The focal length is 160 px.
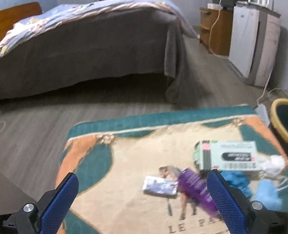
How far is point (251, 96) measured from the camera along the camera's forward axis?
34.34 inches

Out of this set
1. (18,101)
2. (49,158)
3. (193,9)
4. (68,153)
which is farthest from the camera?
(193,9)

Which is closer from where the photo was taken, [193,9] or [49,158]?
[49,158]

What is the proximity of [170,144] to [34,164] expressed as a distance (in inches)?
24.83

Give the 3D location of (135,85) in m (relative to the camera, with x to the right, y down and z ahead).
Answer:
(-0.052, -0.201, 0.999)

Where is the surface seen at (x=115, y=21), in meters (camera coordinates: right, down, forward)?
(-0.139, -0.471, 0.675)

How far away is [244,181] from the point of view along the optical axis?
0.22 meters

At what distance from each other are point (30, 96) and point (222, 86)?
4.744ft

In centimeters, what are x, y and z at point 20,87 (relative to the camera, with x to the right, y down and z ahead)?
(-91.8, -24.3, 92.3)

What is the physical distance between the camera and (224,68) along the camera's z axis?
1210 mm

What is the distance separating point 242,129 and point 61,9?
2.42 metres

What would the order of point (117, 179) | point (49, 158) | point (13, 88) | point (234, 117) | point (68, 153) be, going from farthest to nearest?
point (13, 88)
point (49, 158)
point (234, 117)
point (68, 153)
point (117, 179)

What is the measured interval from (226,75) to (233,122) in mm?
915

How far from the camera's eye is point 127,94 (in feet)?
3.06

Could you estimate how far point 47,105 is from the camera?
92.4 centimetres

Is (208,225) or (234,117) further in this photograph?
(234,117)

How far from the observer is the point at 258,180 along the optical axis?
23.6cm

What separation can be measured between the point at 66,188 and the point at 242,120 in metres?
0.41

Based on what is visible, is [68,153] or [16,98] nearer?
[68,153]

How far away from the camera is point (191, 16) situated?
2.62m

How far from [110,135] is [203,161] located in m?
0.20

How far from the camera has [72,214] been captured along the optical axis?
0.22 m

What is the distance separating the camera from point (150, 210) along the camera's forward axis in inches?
8.99
